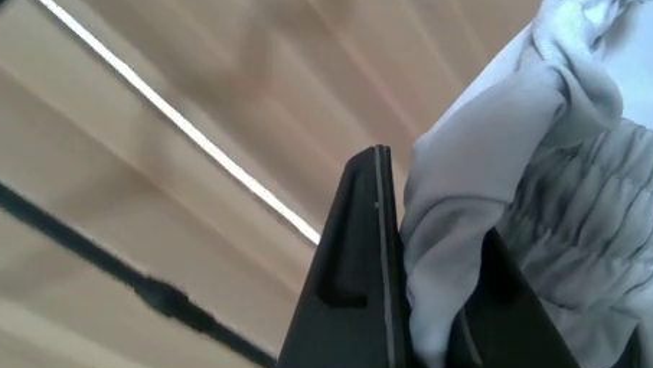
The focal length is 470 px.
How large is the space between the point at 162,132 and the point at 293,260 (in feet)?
0.970

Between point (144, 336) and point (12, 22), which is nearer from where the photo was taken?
point (12, 22)

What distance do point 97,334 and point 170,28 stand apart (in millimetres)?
468

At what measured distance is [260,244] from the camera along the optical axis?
72.9 cm

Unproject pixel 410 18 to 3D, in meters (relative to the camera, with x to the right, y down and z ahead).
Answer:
(0.118, -0.233, 0.649)

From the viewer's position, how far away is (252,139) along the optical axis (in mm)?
646

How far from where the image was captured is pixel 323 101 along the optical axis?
662 mm

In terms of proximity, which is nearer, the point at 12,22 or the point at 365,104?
the point at 12,22

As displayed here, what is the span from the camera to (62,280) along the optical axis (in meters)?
0.670

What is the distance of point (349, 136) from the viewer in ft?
2.331

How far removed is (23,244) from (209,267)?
0.791 feet

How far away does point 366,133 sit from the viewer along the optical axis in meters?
0.717

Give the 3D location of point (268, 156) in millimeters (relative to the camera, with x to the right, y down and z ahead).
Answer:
(-79, -38, 664)

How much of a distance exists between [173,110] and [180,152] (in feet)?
0.185

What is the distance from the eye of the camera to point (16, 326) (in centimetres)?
67.7

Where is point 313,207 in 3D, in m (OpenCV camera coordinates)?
(-0.018, 0.036, 0.733)

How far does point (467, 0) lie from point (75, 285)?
69.3 cm

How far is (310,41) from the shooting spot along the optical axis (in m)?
0.618

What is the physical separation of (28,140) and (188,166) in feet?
0.598

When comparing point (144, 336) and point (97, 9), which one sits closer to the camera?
point (97, 9)

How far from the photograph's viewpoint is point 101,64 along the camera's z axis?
0.546 metres
